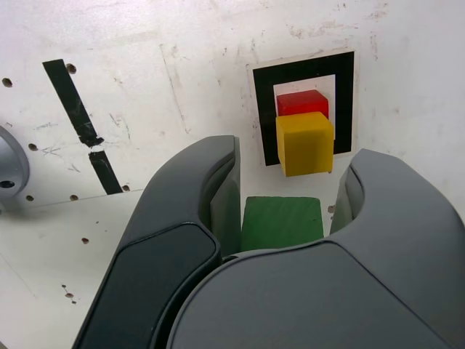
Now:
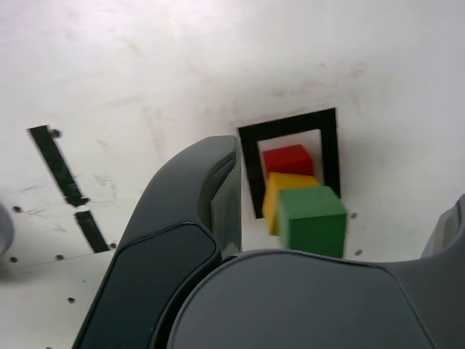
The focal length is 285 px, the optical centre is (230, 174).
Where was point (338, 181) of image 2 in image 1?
[350, 130]
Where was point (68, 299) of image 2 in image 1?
[82, 239]
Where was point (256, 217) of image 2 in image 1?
[267, 163]
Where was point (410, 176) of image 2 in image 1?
[421, 127]
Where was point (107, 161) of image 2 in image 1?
[121, 100]
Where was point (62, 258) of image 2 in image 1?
[77, 198]
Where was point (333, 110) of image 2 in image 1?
[351, 53]
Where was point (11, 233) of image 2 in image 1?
[28, 172]
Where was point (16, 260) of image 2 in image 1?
[32, 199]
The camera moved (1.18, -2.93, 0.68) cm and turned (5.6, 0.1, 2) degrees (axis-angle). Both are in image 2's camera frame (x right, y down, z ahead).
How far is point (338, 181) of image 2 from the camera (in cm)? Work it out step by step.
Match in image 1: (350, 130)
Lens distortion: small
Without the rotation = (350, 130) rotated by (-5.6, -0.1, -2) degrees = (347, 154)
Shift in y = 154 - 181 = -27 px
Pixels from centre = 154 - 174 = -20 px
Depth = (focal length * move down - pixels from centre * move ahead) / shift = (285 * (-2.93) - (-20) * 0.68) / (-27) = (-835.05 - (-13.6)) / (-27) = -821.45 / (-27) = 30.4 cm
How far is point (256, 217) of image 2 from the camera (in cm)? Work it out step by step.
Match in image 1: (267, 163)
Lens distortion: small
Without the rotation = (267, 163) rotated by (-5.6, -0.1, -2) degrees = (267, 190)
Shift in y = 190 - 217 = -27 px
Pixels from centre = 190 - 174 = 16 px
Depth = (focal length * move down - pixels from centre * move ahead) / shift = (285 * (-2.93) - 16 * 0.68) / (-27) = (-835.05 - 10.88) / (-27) = -845.93 / (-27) = 31.3 cm
